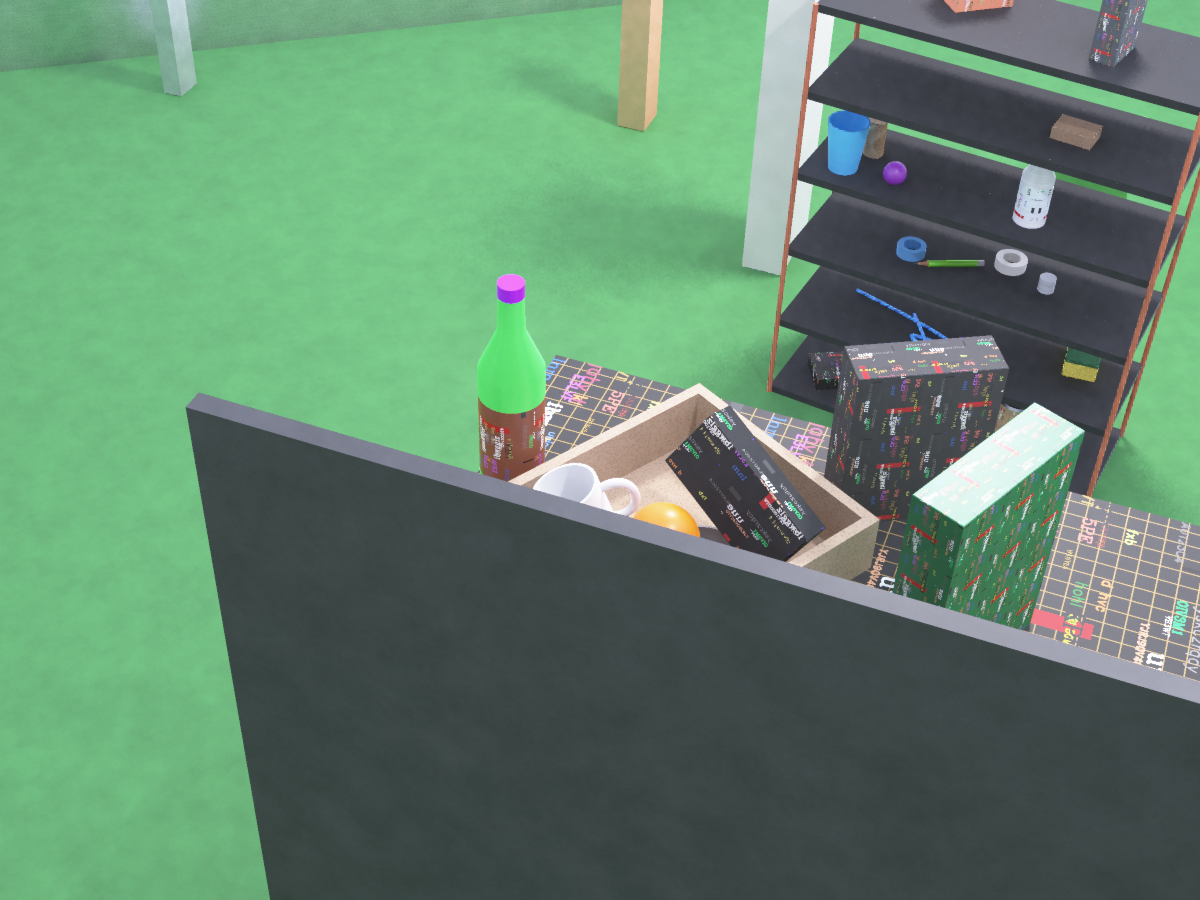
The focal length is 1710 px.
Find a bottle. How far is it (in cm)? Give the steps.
Position in the image: (511, 391)
Endpoints: (478, 378), (545, 378)
Apparent span = 545 - 478 = 67 px
Physical span ≈ 7.4 cm
Depth = focal length * physical span / apparent span = 1710 * 7.4 / 67 = 188.9 cm
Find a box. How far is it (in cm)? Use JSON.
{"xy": [910, 416], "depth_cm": 189.8}
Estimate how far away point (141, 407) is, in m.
3.189
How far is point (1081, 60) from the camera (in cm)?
263.0
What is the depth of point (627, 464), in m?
2.036
